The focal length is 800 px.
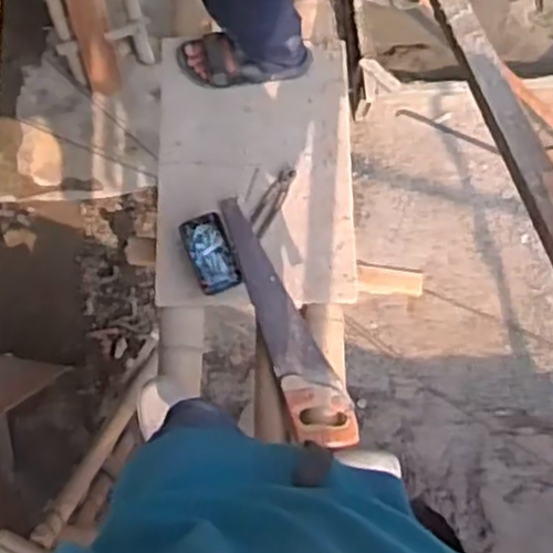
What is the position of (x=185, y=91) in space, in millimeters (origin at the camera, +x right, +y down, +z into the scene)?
(-175, -354, 1499)

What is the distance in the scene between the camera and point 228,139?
4.903 feet

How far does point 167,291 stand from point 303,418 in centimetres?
32.3

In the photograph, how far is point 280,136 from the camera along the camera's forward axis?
4.924 feet

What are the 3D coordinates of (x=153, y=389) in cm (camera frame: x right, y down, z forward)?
(-20.2, 18.3, 132.8)

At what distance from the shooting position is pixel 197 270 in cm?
140.3

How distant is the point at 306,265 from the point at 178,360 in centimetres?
28.9

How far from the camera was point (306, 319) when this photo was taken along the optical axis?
1.453 metres

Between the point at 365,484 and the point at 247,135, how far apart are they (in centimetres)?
92.2

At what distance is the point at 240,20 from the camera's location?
134.0 cm

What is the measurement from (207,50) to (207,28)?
0.065 meters

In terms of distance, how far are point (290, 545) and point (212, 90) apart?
3.898 ft

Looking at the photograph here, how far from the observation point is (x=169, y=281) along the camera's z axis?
1.411 metres

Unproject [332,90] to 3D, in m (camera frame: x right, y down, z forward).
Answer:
(0.110, -0.368, 1.549)

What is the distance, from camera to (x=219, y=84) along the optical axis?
1.506 metres

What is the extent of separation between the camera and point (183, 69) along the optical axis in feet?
4.951

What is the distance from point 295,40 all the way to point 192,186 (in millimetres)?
332

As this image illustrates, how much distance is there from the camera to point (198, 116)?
1496 mm
